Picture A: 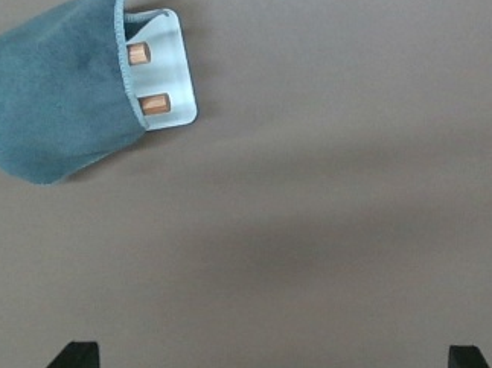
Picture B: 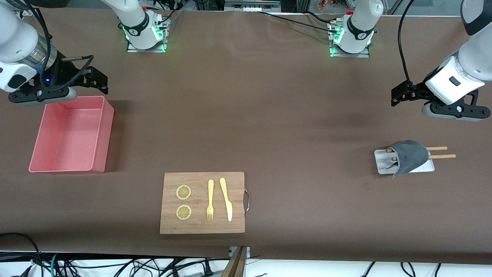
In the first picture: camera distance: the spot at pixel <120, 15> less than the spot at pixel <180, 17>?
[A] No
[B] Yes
[B] Yes
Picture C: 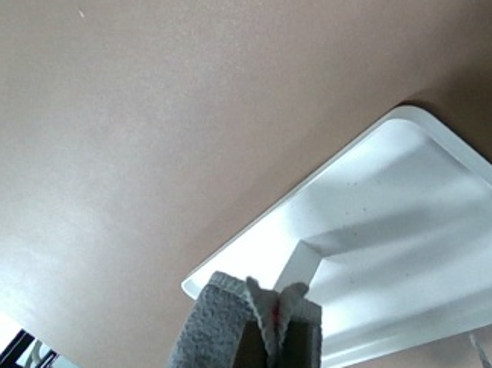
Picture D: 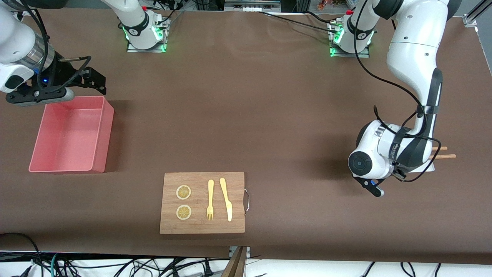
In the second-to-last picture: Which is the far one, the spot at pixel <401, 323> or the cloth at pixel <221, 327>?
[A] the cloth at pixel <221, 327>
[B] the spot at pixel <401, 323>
[B] the spot at pixel <401, 323>
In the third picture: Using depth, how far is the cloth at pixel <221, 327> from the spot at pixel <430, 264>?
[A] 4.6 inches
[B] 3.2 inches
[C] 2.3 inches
[A] 4.6 inches
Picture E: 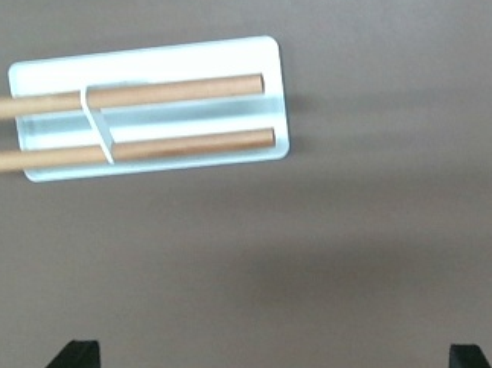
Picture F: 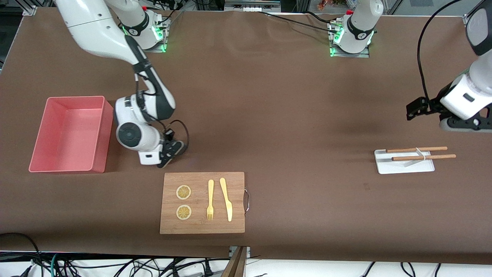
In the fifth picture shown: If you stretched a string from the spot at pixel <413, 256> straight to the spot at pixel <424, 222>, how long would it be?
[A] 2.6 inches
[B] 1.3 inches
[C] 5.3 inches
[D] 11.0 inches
[B] 1.3 inches
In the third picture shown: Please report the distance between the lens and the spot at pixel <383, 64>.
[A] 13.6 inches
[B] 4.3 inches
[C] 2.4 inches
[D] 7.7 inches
[D] 7.7 inches
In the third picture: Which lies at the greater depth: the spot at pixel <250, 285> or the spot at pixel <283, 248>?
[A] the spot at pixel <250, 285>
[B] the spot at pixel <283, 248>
[B] the spot at pixel <283, 248>
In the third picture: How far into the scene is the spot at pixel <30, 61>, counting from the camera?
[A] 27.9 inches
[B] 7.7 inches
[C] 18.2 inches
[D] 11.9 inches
[D] 11.9 inches
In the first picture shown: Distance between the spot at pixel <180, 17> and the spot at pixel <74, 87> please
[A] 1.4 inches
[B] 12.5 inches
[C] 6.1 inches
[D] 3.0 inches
[C] 6.1 inches
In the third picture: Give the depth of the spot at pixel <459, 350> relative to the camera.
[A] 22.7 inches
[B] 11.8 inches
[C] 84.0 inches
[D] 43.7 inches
[B] 11.8 inches
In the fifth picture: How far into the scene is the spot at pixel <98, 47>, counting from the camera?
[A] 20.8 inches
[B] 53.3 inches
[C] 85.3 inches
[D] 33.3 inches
[A] 20.8 inches
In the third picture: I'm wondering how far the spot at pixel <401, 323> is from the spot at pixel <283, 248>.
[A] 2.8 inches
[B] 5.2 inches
[A] 2.8 inches
